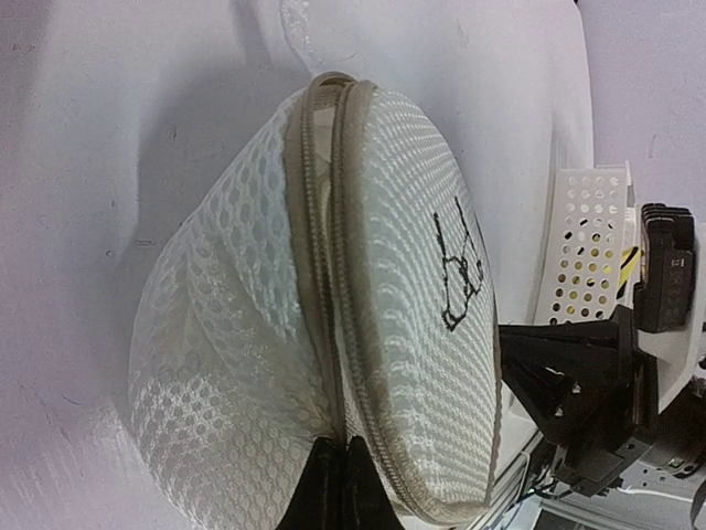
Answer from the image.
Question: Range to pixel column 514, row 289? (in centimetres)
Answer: 30.2 cm.

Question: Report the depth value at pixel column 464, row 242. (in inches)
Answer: 5.7 in.

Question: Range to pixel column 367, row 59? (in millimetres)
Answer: 155 mm.

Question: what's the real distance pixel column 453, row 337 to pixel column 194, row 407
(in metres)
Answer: 0.087 m.

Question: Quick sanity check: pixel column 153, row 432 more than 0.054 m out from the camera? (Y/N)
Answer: Y.

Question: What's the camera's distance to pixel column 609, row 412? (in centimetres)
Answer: 15.1 cm.

